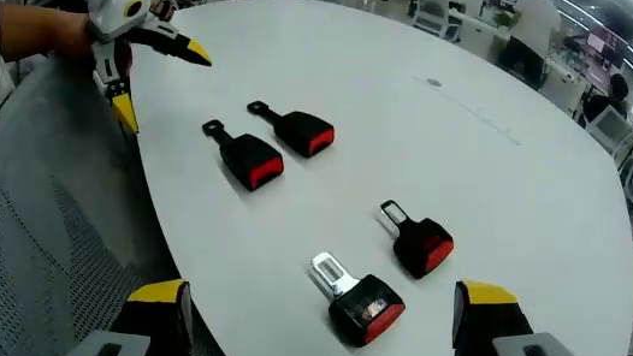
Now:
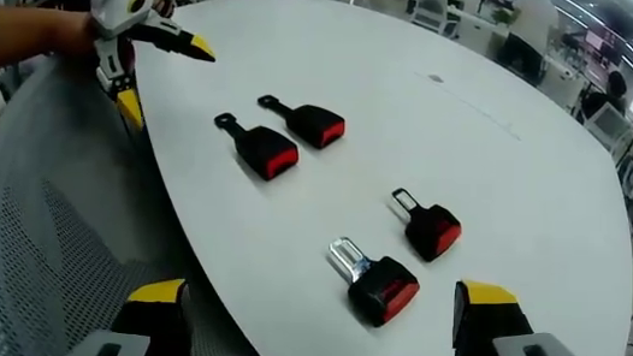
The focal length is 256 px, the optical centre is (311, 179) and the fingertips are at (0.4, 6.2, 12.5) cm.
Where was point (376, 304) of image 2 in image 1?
[357, 325]
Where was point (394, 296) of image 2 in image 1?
[376, 317]
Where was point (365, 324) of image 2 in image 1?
[346, 344]
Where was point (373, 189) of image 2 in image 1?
[361, 201]
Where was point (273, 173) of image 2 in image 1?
[257, 183]
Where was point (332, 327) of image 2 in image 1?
[313, 347]
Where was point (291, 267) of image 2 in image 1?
[272, 282]
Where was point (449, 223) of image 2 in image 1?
[441, 237]
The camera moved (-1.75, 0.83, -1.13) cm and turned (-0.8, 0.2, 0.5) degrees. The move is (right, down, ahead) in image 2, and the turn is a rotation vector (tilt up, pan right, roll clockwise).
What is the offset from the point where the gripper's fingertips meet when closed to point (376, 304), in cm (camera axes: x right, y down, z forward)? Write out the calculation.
Match in image 1: (357, 325)
Lens distortion: too large to triangulate
Depth by eye ≈ 18.8 cm
Right of the camera ≈ 5.3 cm
Down from the camera ≈ 10.4 cm
From the fingertips = (right, down, depth) − fingertips = (5.3, 10.4, 18.8) − (0.4, 6.2, 12.5) = (4.9, 4.2, 6.3) cm
If I closed now, would that point be between the fingertips? no
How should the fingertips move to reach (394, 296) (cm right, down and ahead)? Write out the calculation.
Match in image 1: (376, 317)
Lens distortion: too large to triangulate
Depth by eye ≈ 19.2 cm
Right of the camera ≈ 7.0 cm
Down from the camera ≈ 9.9 cm
From the fingertips = (right, down, depth) − fingertips = (7.0, 9.9, 19.2) − (0.4, 6.2, 12.5) = (6.6, 3.7, 6.7) cm
If I closed now, would that point be between the fingertips? no
